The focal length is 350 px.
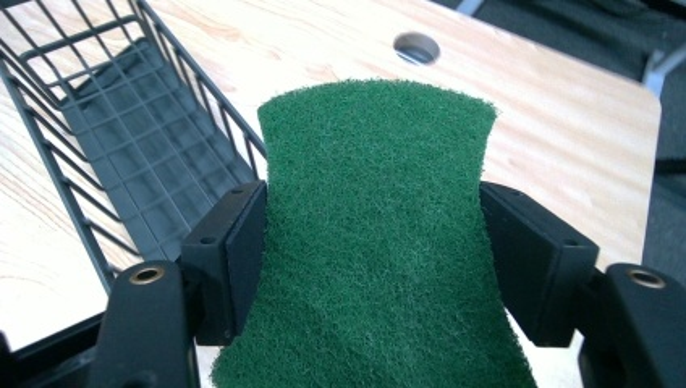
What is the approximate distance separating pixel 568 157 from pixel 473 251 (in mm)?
298

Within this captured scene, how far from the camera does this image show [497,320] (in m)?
0.078

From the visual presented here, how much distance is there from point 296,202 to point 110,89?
26.7 cm

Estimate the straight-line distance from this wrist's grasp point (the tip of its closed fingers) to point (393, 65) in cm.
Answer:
28.6

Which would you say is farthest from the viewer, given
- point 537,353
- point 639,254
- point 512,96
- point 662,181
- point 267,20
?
point 662,181

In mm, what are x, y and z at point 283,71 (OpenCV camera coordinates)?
(-57, -120, 345)

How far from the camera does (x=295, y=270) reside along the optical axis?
8.3 centimetres

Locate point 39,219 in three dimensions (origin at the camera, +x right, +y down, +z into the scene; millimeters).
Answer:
(-225, 19, 259)

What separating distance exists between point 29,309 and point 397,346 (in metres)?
0.271

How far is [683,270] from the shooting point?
1.087 meters

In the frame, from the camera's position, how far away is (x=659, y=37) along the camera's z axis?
4.835 ft

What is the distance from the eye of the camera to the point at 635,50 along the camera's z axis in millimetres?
1428

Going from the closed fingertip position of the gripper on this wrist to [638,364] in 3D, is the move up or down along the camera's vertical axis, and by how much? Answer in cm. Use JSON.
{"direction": "down", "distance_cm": 1.7}

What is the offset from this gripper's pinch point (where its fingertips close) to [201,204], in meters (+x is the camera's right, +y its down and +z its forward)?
(-0.110, 0.001, 0.141)

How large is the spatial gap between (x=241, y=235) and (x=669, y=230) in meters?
1.539

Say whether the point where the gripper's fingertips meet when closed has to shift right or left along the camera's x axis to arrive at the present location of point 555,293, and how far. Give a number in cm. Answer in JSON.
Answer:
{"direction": "right", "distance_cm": 3.3}

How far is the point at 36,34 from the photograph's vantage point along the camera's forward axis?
34.4 cm

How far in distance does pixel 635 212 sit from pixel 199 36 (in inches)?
17.26

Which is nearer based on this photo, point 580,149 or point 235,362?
point 235,362

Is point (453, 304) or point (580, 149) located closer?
point (453, 304)

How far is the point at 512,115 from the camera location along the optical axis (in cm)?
33.8

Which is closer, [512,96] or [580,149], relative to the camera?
[580,149]

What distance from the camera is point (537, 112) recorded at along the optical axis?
1.123 ft

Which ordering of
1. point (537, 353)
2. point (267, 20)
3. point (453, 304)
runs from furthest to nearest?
1. point (267, 20)
2. point (537, 353)
3. point (453, 304)

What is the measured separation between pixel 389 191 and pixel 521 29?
1.690 m

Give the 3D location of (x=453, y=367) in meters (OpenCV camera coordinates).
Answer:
(0.024, 0.037, 0.074)

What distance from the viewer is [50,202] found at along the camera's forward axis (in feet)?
0.871
